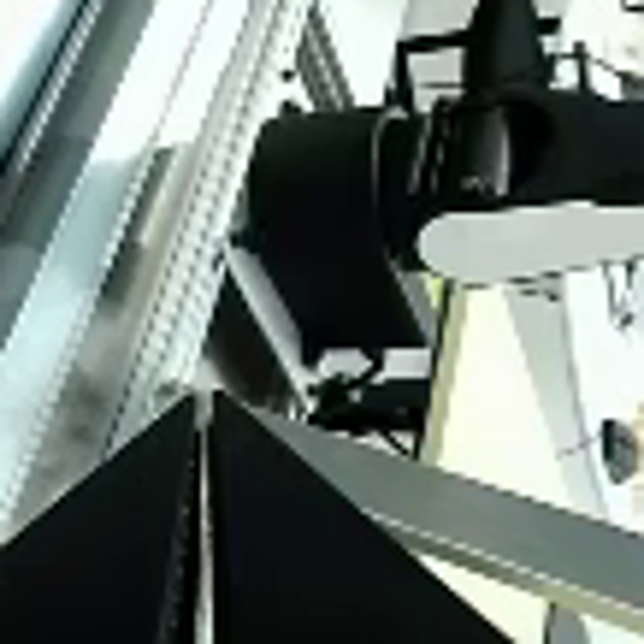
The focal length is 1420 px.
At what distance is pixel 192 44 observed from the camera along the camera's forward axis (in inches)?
28.64

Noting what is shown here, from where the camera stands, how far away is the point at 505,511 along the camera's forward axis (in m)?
0.562

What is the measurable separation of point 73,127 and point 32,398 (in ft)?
0.416

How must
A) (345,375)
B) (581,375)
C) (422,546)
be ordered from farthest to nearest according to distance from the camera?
(581,375)
(345,375)
(422,546)

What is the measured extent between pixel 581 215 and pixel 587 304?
105.8 centimetres

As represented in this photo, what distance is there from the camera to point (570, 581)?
0.528 metres

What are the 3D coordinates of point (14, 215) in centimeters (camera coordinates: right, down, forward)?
(-12.7, -4.4, 57.8)

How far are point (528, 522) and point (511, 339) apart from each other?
2.002ft

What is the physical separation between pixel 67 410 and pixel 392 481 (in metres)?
0.140

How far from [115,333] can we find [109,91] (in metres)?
0.113

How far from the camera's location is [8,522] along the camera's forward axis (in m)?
0.559

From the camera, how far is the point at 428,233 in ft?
2.355

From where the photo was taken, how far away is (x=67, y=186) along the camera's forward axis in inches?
24.12

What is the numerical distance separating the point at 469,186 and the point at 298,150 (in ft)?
0.320

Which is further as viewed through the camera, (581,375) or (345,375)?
(581,375)

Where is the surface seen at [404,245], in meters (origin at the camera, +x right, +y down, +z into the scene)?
(0.042, -0.040, 0.735)

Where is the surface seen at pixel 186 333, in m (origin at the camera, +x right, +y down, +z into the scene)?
(-0.065, 0.006, 0.680)

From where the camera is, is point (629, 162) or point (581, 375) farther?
point (581, 375)

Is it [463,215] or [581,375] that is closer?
[463,215]

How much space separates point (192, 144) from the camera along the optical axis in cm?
72.8

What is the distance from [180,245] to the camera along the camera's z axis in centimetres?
70.1

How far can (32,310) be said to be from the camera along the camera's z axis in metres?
0.576

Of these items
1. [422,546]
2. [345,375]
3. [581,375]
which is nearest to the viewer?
[422,546]
